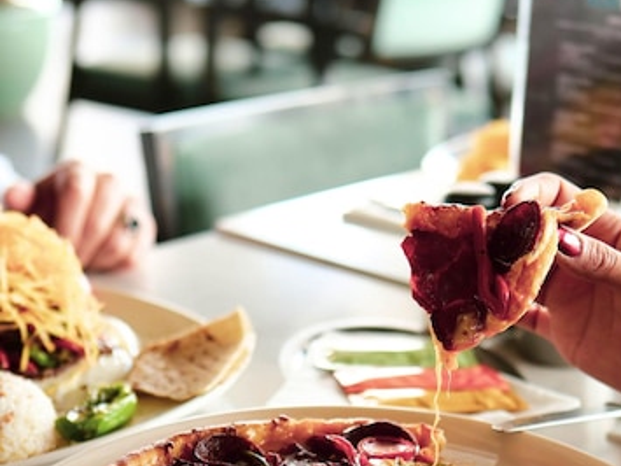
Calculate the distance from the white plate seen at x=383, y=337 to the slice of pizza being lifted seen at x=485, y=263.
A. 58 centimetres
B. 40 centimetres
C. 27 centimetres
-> C
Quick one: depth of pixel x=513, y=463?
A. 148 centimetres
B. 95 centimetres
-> B
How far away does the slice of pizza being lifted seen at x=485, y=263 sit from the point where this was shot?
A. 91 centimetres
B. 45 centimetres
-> A
